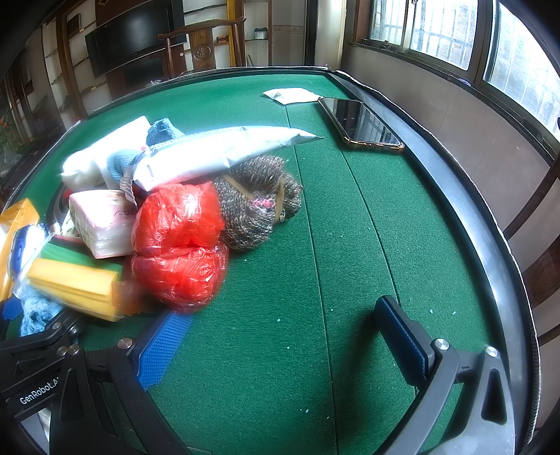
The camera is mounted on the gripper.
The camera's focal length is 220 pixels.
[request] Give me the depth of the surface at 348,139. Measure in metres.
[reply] About 0.194 metres.
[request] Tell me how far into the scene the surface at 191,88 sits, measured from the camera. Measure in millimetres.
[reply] About 384 millimetres.
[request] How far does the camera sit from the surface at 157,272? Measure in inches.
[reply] About 2.8 inches.
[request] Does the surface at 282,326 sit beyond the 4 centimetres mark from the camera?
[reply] Yes.
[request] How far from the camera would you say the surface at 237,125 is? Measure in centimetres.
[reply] About 23.5 centimetres.
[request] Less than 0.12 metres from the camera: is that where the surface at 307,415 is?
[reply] Yes.
